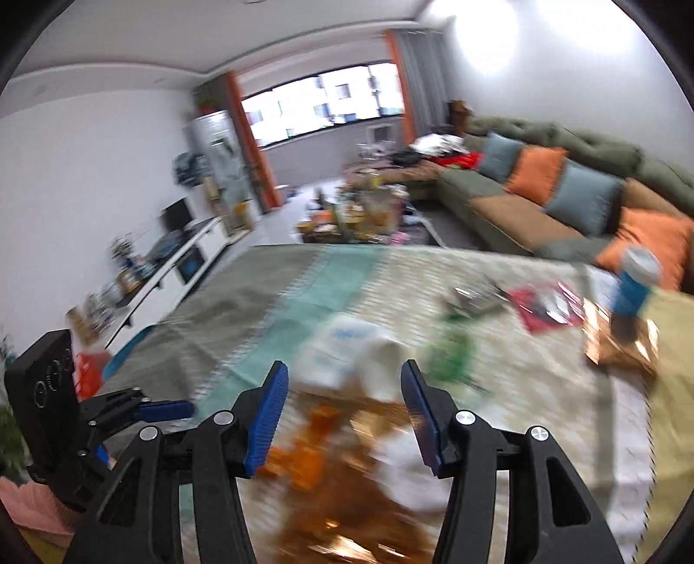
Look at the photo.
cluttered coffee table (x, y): (359, 213)
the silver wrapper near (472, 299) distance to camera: 24.9 cm.
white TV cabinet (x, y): (173, 264)
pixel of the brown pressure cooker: Brown pressure cooker not visible.
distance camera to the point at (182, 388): 24.9 cm.
